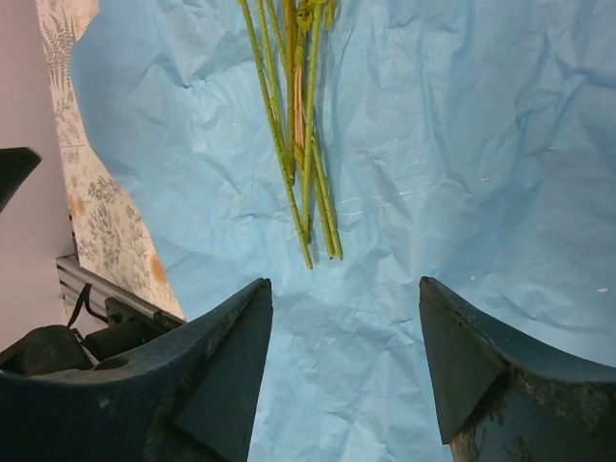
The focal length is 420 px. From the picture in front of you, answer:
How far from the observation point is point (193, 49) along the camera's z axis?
14.78 inches

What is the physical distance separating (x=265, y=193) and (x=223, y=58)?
0.386 feet

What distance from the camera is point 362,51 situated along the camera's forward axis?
260 millimetres

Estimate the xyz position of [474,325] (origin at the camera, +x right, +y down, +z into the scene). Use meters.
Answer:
(0.038, 0.022, 0.092)

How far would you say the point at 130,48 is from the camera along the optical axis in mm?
430

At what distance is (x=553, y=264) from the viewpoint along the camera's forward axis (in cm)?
18.9

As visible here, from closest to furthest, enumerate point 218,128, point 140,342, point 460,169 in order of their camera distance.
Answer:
point 460,169 < point 218,128 < point 140,342

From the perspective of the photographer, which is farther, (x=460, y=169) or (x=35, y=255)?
(x=35, y=255)

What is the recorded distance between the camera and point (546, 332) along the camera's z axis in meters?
0.191

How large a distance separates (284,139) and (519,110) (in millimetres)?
178

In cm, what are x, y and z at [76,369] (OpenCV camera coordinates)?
(-25.3, 15.2, 47.8)

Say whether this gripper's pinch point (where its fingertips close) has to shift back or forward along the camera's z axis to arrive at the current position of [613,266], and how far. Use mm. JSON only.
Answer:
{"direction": "forward", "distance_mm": 26}

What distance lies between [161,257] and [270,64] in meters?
0.262

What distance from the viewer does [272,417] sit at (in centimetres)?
37.7

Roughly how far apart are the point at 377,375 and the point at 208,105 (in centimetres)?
27.0

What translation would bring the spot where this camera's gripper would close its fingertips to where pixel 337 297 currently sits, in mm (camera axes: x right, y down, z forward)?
(10, 33, 180)

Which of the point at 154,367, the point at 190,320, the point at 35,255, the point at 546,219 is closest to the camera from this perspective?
the point at 154,367

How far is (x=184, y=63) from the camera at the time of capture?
1.249ft

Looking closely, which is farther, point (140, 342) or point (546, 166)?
point (140, 342)

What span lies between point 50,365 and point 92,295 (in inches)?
8.17

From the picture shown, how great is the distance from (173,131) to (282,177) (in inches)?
6.15

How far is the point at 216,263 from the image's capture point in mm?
433

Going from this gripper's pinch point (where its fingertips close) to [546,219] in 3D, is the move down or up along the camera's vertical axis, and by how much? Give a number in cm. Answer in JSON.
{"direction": "up", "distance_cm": 2.5}

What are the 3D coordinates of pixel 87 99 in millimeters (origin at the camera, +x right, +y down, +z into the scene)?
(-245, -147, 489)

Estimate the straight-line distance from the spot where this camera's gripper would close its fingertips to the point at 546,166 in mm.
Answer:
124

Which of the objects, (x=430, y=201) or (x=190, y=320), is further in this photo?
(x=190, y=320)

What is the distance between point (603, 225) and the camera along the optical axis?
0.582 feet
